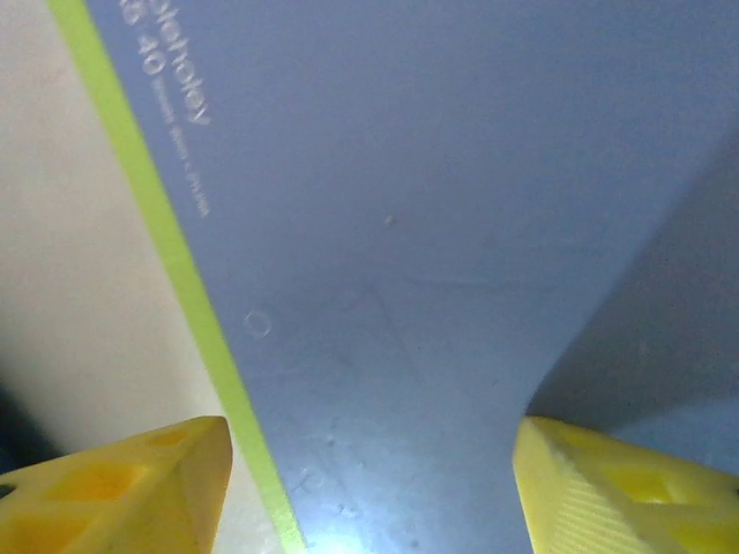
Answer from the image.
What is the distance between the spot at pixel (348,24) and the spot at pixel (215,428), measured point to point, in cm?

The distance is about 7.7 cm.

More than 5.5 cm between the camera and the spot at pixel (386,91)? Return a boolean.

True

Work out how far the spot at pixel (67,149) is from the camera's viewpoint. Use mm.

112 mm, roughly.

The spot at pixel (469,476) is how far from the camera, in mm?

Roughly 106 mm from the viewpoint.

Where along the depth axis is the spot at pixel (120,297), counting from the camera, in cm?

Around 12.8 cm.

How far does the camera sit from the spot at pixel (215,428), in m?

It's roughly 0.087 m from the lens.

